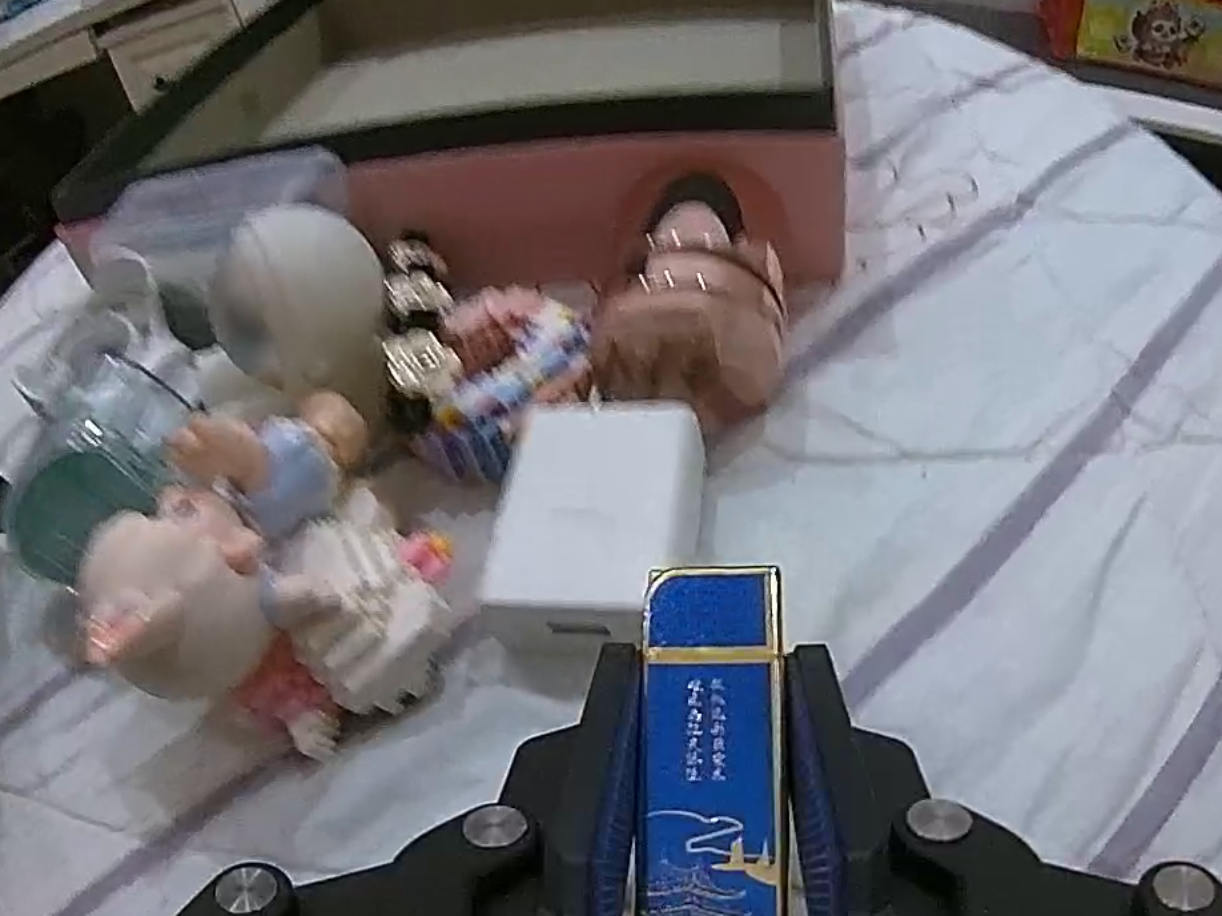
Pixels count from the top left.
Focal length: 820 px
will need to grip the white charger block at (601,499), how wide is it
Tell me briefly.
Best guess: 4.0 cm.
From this vantage point, how far off is the white charger block at (601,499)? Tell me briefly.
About 16.1 cm from the camera.
